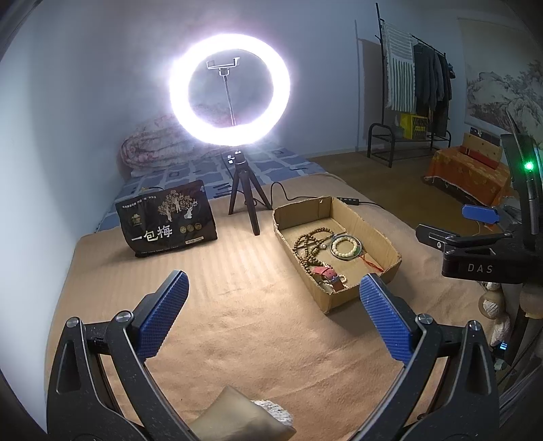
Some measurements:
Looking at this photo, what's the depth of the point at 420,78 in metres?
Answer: ~1.427 metres
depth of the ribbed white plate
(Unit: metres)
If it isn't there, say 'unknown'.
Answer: unknown
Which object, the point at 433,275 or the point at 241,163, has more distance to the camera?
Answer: the point at 241,163
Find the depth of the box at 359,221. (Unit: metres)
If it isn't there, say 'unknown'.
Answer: ~0.430 metres
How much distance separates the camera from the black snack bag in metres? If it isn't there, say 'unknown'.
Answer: ~0.453 metres
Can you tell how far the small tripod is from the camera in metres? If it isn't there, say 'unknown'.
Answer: ~0.500 metres
